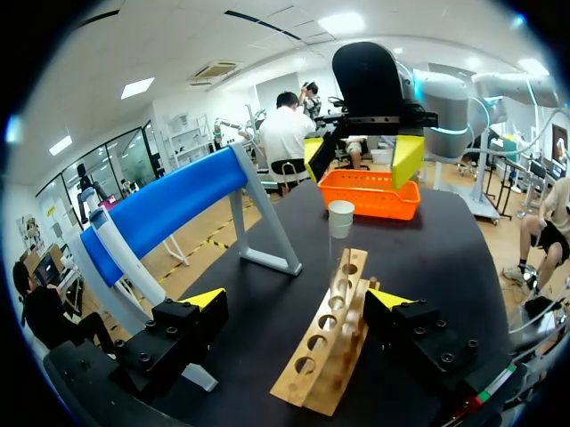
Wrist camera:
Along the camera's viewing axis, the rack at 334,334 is 181 mm out.
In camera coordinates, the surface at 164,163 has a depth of 3712 mm.
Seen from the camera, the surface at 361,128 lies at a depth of 178 mm.
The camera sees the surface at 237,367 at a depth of 223 mm.
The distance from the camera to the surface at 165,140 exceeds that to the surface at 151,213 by 3252 mm.
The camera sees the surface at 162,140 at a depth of 3384 mm.
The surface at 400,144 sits 123 mm from the camera.
